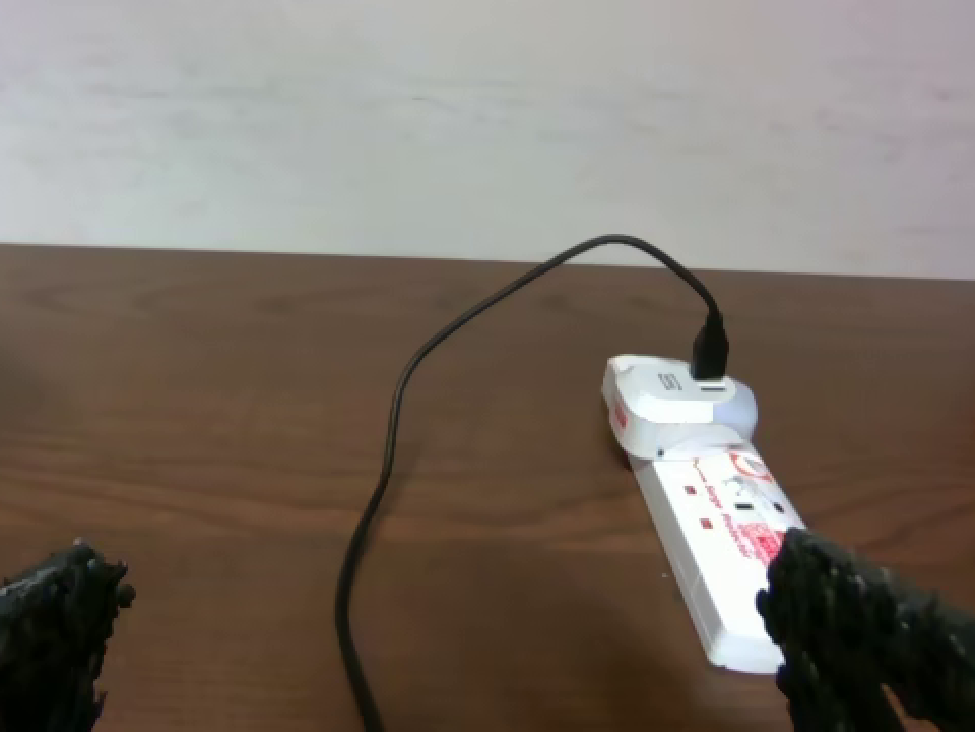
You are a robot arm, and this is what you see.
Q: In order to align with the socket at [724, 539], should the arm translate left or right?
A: Right
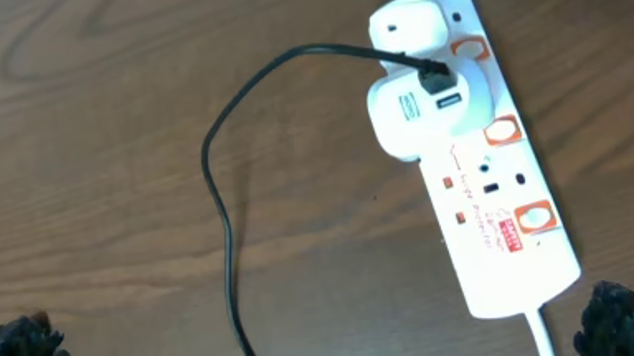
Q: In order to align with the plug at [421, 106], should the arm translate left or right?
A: Right
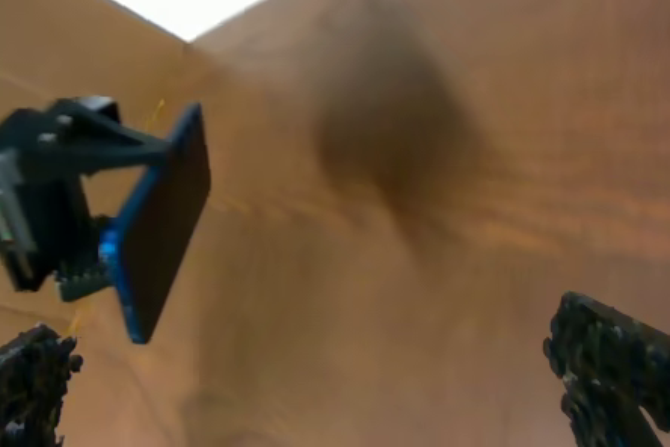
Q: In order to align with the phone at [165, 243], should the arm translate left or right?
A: Left
